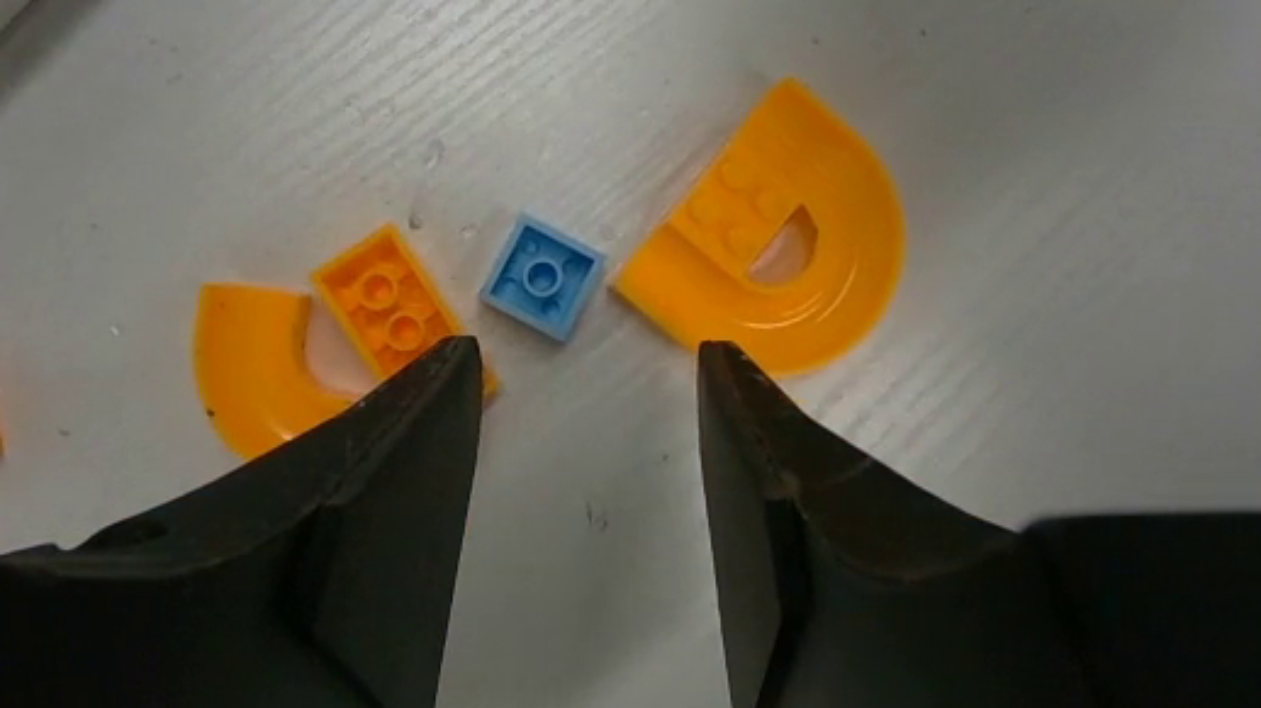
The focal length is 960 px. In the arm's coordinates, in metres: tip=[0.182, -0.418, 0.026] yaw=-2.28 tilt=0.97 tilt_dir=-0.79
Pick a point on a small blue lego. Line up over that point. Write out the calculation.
Small blue lego: at (544, 278)
Going straight down, the gripper lands at: (592, 357)
Error right in the image ~ -0.009 m
Error up in the image ~ 0.013 m
Image right, in the arm's axes = (cos(yaw), sin(yaw)) = (cos(-2.28), sin(-2.28)) = (-0.651, -0.759)
Image up, in the arm's axes = (-sin(yaw), cos(yaw)) = (0.759, -0.651)
Move = error right * image right + error up * image up = -0.009 * (-0.651, -0.759) + 0.013 * (0.759, -0.651) = (0.016, -0.002) m
Target = tip + move = (0.182, -0.418) + (0.016, -0.002) = (0.198, -0.420) m
Distance to move = sqrt(0.016**2 + (-0.002)**2) = 0.016 m
Lined up to begin with (within 0.02 m)? 0.016 < 0.02, so yes
